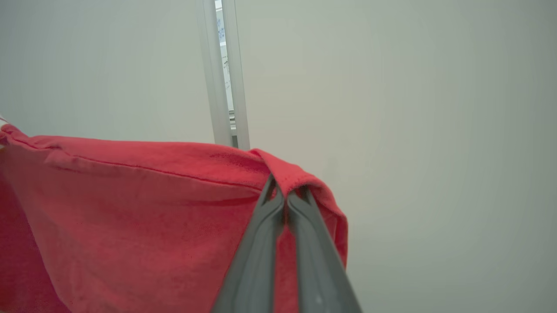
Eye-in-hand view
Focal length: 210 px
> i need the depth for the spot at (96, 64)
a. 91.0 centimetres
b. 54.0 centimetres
b
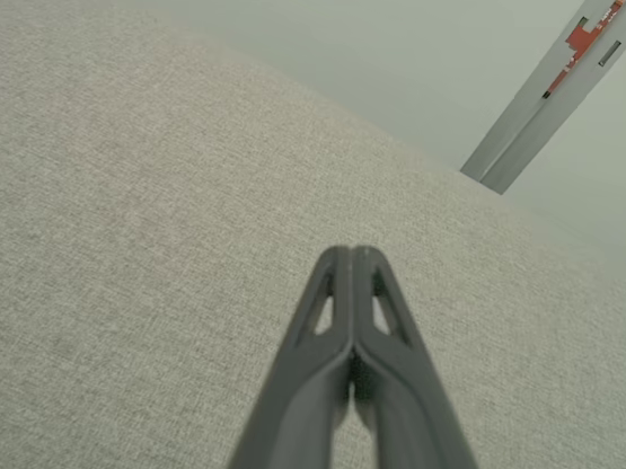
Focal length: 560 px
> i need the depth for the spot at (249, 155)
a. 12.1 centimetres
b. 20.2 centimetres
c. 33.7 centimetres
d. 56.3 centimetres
c
